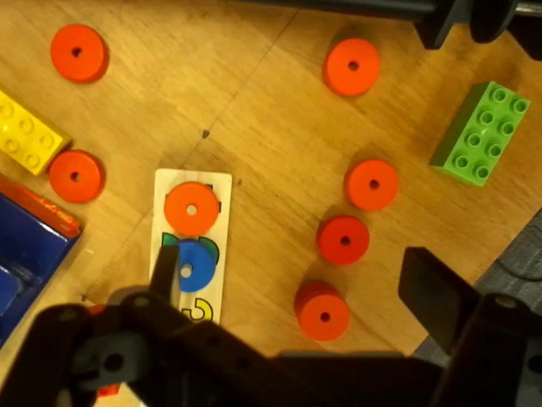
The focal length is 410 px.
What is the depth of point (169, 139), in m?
0.29
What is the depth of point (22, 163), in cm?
27.5
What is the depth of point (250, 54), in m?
0.28
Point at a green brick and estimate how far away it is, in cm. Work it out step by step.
Pixel: (481, 134)
Endpoints: (455, 176), (505, 88)
Apparent size = √((505 − 455)² + (176 − 88)²) = 101 px
Real size ≈ 6.3 cm
Depth = focal length × real size ÷ apparent size = 410 × 6.3 ÷ 101 = 25.6 cm
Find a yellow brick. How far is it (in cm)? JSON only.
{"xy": [12, 125], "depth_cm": 27.0}
